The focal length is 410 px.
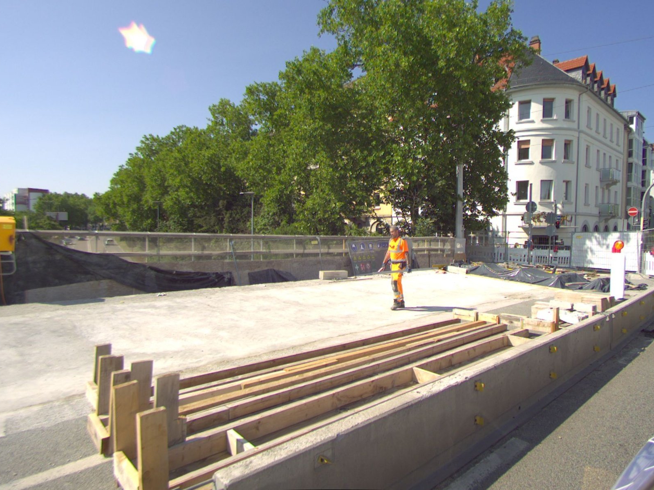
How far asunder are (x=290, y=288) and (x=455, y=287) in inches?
203

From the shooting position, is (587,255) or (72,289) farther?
(587,255)

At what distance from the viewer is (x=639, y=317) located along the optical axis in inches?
266

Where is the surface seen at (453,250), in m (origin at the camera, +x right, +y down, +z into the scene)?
(6.79, 0.30, 21.55)

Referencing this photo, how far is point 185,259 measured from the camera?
1132 centimetres

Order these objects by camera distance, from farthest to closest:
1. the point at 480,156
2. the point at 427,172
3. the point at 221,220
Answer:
the point at 221,220 > the point at 427,172 > the point at 480,156

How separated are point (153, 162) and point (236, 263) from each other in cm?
5240

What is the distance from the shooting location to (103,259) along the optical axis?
9.88 m

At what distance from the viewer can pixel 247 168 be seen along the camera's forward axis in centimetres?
2997

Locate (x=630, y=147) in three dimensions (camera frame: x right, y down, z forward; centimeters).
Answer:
(3587, -1109, 4702)

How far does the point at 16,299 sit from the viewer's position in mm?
8818

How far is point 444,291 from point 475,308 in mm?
2429

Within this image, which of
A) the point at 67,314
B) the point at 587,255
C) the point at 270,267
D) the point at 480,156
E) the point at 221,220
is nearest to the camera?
the point at 67,314

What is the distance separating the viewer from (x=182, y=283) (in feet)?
37.0

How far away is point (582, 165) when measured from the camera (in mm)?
35071

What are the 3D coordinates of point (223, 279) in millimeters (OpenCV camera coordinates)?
(-3060, 972, 12132)

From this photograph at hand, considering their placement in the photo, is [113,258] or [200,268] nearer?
[113,258]

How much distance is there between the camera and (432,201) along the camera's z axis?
2491 cm

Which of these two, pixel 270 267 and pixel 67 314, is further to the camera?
pixel 270 267

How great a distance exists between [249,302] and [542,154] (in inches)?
1320

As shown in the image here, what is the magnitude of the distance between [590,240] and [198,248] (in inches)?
729

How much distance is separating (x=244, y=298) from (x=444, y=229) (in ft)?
58.2

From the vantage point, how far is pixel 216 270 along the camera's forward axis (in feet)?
39.3
